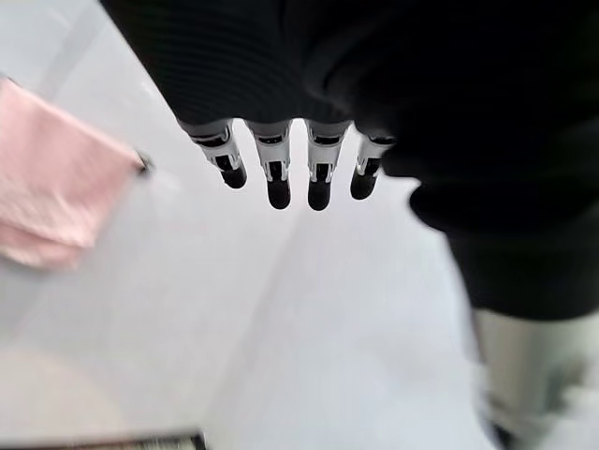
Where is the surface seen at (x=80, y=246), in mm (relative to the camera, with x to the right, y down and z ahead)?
(-545, 10, 702)

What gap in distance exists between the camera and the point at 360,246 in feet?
2.839

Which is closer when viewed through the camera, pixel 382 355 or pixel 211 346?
pixel 382 355

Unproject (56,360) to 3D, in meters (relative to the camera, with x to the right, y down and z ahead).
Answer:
(-0.617, 0.293, 0.717)

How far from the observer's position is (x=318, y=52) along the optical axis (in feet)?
0.183

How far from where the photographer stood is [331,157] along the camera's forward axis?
0.622 feet

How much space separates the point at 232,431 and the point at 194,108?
95.2 cm

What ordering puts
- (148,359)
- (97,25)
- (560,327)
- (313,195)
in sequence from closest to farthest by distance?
1. (560,327)
2. (313,195)
3. (97,25)
4. (148,359)

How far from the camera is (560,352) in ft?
0.401

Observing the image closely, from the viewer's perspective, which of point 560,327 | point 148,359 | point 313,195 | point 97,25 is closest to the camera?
point 560,327

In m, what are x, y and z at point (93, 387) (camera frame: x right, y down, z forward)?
(-0.573, 0.392, 0.782)

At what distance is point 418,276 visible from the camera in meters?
0.725

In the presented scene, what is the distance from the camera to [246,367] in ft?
2.980

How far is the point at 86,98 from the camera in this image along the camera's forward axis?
25.87 inches

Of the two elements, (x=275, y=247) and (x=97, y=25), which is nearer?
(x=97, y=25)

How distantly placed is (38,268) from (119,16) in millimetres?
811

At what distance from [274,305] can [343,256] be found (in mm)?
284

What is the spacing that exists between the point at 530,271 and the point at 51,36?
914 millimetres

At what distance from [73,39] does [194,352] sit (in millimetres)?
880

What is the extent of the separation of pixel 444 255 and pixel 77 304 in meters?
0.912

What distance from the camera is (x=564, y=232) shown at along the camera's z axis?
0.088 metres

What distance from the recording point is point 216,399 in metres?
0.920

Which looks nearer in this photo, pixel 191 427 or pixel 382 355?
pixel 382 355
